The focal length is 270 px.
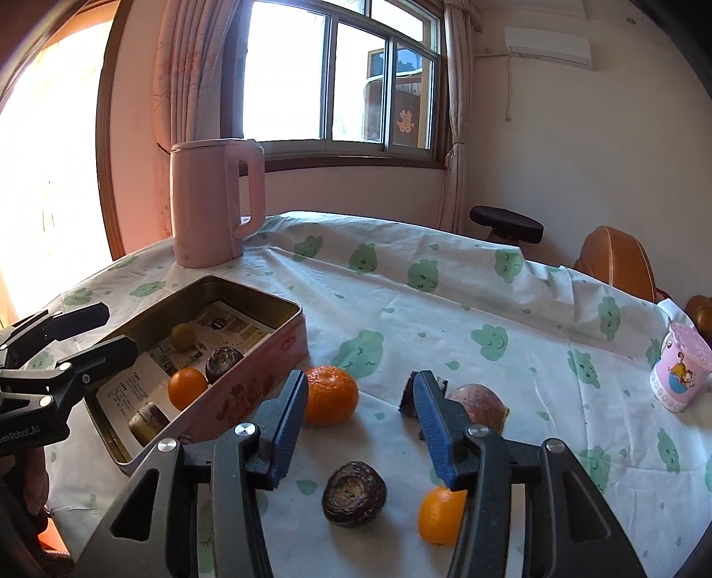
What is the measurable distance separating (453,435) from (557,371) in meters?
0.243

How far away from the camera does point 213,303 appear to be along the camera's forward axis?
0.304 meters

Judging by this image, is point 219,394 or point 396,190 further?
point 396,190

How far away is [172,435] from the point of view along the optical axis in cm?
12.1

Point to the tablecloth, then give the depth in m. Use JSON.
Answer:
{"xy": [400, 311], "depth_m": 0.316}

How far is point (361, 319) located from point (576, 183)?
93.34 inches

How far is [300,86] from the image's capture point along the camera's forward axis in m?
1.066

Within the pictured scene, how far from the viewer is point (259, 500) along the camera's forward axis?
0.429 ft

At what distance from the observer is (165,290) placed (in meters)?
0.340

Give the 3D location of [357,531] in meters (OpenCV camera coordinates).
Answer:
(-0.001, 0.131, 0.119)

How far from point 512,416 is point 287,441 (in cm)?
19.2

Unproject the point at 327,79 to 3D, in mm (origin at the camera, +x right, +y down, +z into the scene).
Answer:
(-170, -1235, 1100)

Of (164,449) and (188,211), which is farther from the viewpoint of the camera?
(188,211)

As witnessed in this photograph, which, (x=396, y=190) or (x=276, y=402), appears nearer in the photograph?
(x=276, y=402)

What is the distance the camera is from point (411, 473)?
0.506 ft

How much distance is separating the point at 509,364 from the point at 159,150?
116.8cm

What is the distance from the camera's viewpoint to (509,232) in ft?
5.524

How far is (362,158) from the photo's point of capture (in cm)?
143.5
